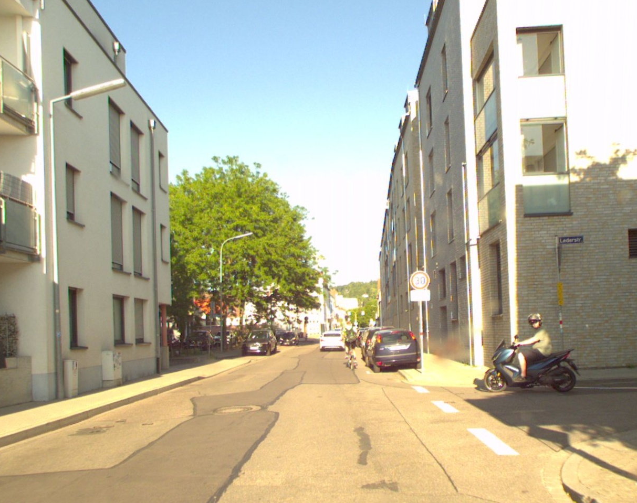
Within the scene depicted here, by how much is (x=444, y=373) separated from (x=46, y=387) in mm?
10869

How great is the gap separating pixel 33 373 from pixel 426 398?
8821mm

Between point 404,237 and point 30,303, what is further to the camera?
point 404,237

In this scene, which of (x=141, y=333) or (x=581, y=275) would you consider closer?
(x=581, y=275)

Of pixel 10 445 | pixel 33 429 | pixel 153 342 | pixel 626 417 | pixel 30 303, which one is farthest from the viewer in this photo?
pixel 153 342

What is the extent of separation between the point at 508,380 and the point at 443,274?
12608 mm

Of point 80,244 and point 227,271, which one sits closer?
point 80,244

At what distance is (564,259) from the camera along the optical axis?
14204 mm

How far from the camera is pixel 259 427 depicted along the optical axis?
7.21 m

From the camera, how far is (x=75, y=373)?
12.5m

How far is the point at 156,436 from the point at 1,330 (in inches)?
249

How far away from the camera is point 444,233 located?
21935 mm

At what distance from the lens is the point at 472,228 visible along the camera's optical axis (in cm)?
1752

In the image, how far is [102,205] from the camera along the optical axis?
15.3m

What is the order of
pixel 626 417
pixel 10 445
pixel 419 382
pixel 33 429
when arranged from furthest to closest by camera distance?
1. pixel 419 382
2. pixel 33 429
3. pixel 626 417
4. pixel 10 445

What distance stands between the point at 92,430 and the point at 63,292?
19.7ft

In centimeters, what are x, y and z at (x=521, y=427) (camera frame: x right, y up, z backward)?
(282, -242, -680)

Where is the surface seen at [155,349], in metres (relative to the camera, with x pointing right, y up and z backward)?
(-6.14, -3.66, -18.88)

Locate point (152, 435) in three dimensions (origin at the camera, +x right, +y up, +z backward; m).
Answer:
(-2.37, -2.59, -6.99)

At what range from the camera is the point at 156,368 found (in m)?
18.6

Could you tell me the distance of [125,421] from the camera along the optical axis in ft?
27.5

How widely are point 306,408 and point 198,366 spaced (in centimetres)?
1414

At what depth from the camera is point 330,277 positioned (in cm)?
4860
